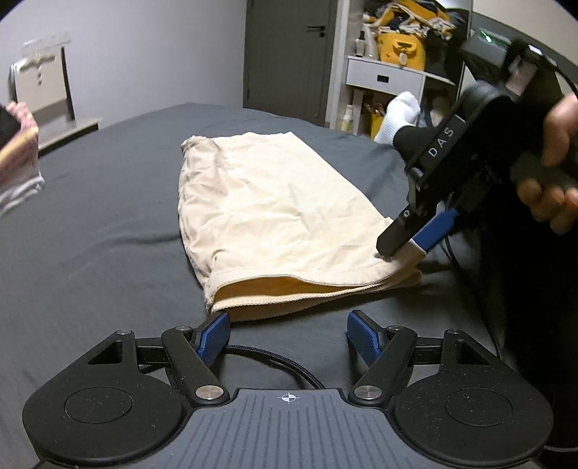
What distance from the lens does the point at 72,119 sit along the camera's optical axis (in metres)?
1.038

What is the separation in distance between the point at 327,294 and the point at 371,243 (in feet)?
0.271

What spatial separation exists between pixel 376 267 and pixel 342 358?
0.080m

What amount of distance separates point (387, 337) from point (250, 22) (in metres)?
3.015

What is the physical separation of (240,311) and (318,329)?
53mm

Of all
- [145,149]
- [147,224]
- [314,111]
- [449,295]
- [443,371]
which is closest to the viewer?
[443,371]

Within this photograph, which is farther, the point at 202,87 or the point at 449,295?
the point at 202,87

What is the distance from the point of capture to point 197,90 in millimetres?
1927

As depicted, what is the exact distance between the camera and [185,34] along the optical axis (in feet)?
4.877

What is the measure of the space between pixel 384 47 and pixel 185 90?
5.584 ft

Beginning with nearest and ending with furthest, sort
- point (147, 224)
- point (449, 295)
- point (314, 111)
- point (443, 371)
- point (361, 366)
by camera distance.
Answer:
point (443, 371) → point (361, 366) → point (449, 295) → point (147, 224) → point (314, 111)

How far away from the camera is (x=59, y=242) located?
8.57 inches

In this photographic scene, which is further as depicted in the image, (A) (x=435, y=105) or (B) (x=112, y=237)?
(A) (x=435, y=105)

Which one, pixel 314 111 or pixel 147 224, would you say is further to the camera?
pixel 314 111

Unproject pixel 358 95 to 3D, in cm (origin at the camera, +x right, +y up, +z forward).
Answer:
(67.8, 135.4, 200.5)

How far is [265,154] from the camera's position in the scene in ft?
1.265

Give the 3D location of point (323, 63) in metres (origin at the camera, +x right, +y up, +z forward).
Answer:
(0.382, 1.720, 2.013)

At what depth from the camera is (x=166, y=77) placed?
1.584 m

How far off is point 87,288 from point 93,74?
1755 millimetres

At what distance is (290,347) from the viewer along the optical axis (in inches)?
6.23

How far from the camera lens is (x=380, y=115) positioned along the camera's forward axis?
1964 millimetres

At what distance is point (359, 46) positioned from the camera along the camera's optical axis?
1688 mm

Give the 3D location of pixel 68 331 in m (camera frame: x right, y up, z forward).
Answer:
(-0.165, -0.064, 0.147)
